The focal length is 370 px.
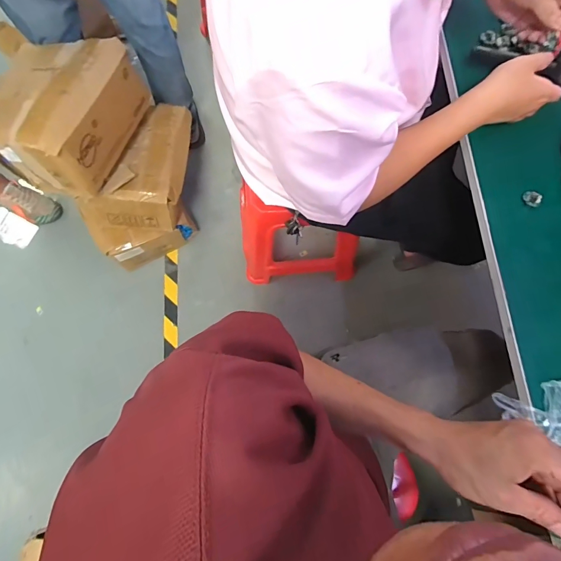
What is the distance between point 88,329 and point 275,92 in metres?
1.22

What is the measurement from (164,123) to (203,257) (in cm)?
42.0

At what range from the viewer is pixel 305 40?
0.32 meters

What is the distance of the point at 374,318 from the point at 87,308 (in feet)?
3.28

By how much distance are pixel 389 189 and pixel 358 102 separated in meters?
0.19

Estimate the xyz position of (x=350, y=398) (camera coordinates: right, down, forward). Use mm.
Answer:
(72, 121, 376)

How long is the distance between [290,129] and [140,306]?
1.22m

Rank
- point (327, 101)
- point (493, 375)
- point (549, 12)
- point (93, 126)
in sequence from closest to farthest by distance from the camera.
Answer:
point (327, 101)
point (549, 12)
point (493, 375)
point (93, 126)

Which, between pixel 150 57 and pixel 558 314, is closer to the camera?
pixel 558 314

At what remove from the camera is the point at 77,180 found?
0.85 m

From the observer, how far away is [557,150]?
527 millimetres

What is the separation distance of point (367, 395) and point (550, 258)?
332 millimetres

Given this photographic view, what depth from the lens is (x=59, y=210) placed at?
4.024ft

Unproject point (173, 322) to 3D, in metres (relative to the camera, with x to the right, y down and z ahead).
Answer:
(-0.339, 0.134, 1.163)

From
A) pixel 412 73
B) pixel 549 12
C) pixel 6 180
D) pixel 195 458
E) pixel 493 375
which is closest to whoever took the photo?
pixel 195 458

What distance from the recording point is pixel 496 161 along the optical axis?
51.8cm

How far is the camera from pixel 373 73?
329 millimetres

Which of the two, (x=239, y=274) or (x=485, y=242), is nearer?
(x=485, y=242)

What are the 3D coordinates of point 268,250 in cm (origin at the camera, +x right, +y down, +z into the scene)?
(-3.1, -8.2, 99.0)

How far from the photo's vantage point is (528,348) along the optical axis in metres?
0.46

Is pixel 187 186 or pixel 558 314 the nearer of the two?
pixel 558 314

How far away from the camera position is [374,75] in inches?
13.01

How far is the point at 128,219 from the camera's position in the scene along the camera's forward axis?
1.02 metres
